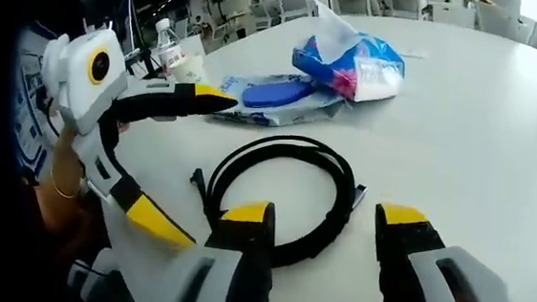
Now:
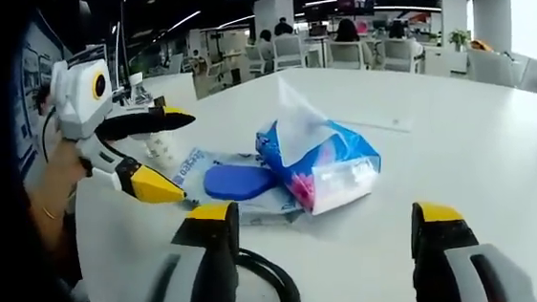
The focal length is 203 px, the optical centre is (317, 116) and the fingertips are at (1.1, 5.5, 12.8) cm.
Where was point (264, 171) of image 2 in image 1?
[299, 83]
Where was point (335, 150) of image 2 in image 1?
[369, 49]
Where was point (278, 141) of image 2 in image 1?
[317, 48]
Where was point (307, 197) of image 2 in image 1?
[349, 85]
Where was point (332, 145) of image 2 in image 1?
[367, 46]
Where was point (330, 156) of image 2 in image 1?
[366, 52]
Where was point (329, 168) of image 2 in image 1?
[366, 61]
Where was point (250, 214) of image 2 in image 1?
[292, 112]
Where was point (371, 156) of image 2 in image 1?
[397, 62]
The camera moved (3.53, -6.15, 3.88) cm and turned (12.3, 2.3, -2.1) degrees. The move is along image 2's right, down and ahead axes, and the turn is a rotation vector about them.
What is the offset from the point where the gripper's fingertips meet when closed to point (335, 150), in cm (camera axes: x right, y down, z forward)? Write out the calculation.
Match in image 1: (369, 49)
Lens distortion: too large to triangulate
Estimated depth ≈ 20.2 cm
Right of the camera = (x - centre x) · depth / focal length = (335 - 317) · 20.2 / 203 = 1.8 cm
Down from the camera = (y - centre y) · depth / focal length = (150 - 116) · 20.2 / 203 = 3.4 cm
Offset = (right, down, depth) - fingertips = (1.8, 3.4, 20.2) - (1.1, 5.5, 12.8) = (0.7, -2.1, 7.4) cm
Between the fingers? no
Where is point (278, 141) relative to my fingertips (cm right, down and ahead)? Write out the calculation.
Match in image 1: (317, 48)
Lens distortion: small
Corrected for the turn = (317, 48) rotated by (-12.3, -2.3, 2.1) degrees = (311, 94)
Disparity in y = 94 - 141 = -47 px
Pixels from centre = 94 - 116 = -22 px
Depth = (focal length · move down - pixels from centre · move ahead) / disparity = (203 · (-6.15) - (-22) · 3.88) / (-47) = (-1248.45 - (-85.36)) / (-47) = -1163.09 / (-47) = 24.7 cm
Right of the camera ≈ -4.9 cm
Down from the camera ≈ 3.2 cm
Offset = (right, down, depth) - fingertips = (-4.9, 3.2, 24.7) - (1.1, 5.5, 12.8) = (-6.0, -2.3, 11.9) cm
Between the fingers? no
